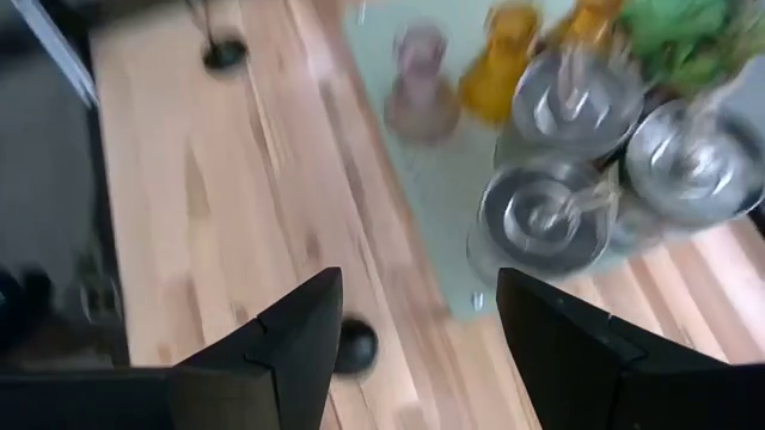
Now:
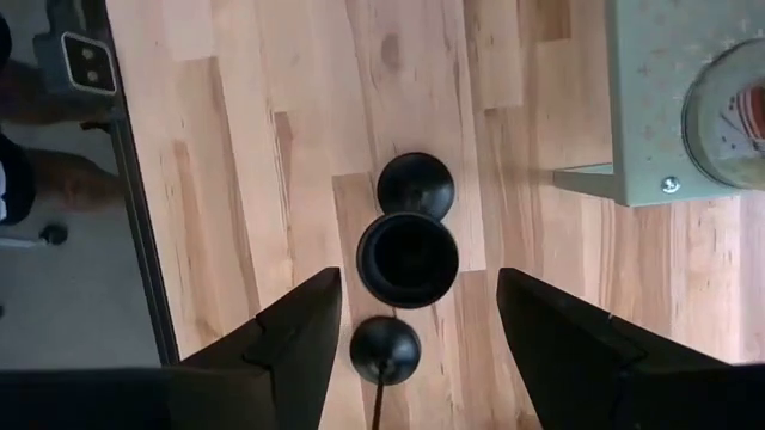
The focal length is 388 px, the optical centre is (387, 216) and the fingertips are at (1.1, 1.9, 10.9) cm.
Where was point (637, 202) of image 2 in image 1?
[460, 318]
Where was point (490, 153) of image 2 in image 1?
[399, 304]
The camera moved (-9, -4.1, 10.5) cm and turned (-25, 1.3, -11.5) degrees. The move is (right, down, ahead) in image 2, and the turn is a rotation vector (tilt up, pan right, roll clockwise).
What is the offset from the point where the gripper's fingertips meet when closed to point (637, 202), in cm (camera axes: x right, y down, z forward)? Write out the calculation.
Match in image 1: (460, 318)
Lens distortion: small
With the camera's turn undone = (460, 318) rotated by (25, -1.3, 11.5) degrees = (445, 158)
Parallax in x = 445 − 637 = -192 px
Pixels from centre = 445 − 387 = 58 px
Depth = (focal length × move right − pixels from centre × move ahead) / parallax = (388 × (-9) − 58 × 10.5) / (-192) = (-3492 − 609) / (-192) = -4101 / (-192) = 21.4 cm
Right of the camera = (x − centre x) × depth / focal length = (637 − 387) × 21.4 / 388 = 13.8 cm
Down from the camera = (y − centre y) × depth / focal length = (202 − 216) × 21.4 / 388 = -0.8 cm
From the fingertips = (right, down, depth) − fingertips = (13.8, -0.8, 21.4) − (1.1, 1.9, 10.9) = (12.7, -2.7, 10.5) cm
Would the fingertips close on that exact spot? no
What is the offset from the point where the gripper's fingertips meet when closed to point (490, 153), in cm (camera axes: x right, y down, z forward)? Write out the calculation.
Match in image 1: (399, 304)
Lens distortion: small
With the camera's turn undone = (399, 304) rotated by (25, -1.3, 11.5) degrees = (390, 133)
Parallax in x = 390 − 490 = -100 px
Pixels from centre = 390 − 387 = 3 px
Depth = (focal length × move right − pixels from centre × move ahead) / parallax = (388 × (-9) − 3 × 10.5) / (-100) = (-3492 − 31.5) / (-100) = -3523.5 / (-100) = 35.2 cm
Right of the camera = (x − centre x) × depth / focal length = (490 − 387) × 35.2 / 388 = 9.3 cm
Down from the camera = (y − centre y) × depth / focal length = (153 − 216) × 35.2 / 388 = -5.7 cm
From the fingertips = (right, down, depth) − fingertips = (9.3, -5.7, 35.2) − (1.1, 1.9, 10.9) = (8.2, -7.6, 24.3) cm
Would the fingertips close on that exact spot? no
